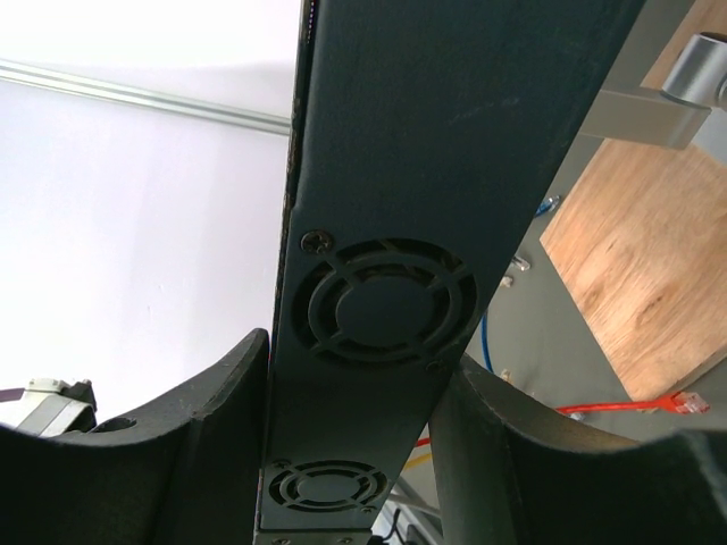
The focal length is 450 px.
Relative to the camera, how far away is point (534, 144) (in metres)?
0.067

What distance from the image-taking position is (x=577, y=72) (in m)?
0.060

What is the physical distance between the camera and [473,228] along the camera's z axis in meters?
0.077

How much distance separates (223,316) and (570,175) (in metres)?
0.710

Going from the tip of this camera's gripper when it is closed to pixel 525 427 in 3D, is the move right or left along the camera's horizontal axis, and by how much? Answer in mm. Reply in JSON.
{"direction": "right", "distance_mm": 30}

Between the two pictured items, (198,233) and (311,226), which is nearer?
(311,226)

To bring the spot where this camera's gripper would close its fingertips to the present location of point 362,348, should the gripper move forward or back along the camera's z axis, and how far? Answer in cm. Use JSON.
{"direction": "back", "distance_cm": 5.4}

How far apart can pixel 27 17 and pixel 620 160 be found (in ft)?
3.018

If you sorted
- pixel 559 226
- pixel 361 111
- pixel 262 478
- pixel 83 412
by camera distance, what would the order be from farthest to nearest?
pixel 559 226 > pixel 83 412 > pixel 262 478 > pixel 361 111

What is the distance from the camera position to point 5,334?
834 millimetres

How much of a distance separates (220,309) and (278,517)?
82.1 cm

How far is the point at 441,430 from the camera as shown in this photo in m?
0.124

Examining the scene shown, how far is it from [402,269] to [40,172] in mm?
1031

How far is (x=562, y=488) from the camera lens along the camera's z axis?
5.3cm

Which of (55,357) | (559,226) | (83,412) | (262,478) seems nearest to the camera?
(262,478)

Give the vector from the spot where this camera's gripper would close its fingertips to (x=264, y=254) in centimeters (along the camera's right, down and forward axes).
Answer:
(-20.9, -6.6, 80.6)

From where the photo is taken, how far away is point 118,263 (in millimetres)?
886

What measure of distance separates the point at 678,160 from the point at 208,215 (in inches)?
32.32

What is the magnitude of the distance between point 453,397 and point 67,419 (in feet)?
0.731

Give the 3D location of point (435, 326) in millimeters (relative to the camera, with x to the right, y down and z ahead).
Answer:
(15, 10, 93)

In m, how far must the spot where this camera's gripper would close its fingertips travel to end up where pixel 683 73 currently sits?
0.262

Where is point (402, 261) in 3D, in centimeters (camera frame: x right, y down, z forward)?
(0.7, -0.3, 8.0)

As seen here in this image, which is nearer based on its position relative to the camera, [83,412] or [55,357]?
[83,412]

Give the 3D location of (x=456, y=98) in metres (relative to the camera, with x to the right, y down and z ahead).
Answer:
(0.013, -0.025, 0.061)

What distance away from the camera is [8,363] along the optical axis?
83.2cm

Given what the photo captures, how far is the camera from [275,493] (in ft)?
0.455

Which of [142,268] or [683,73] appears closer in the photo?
[683,73]
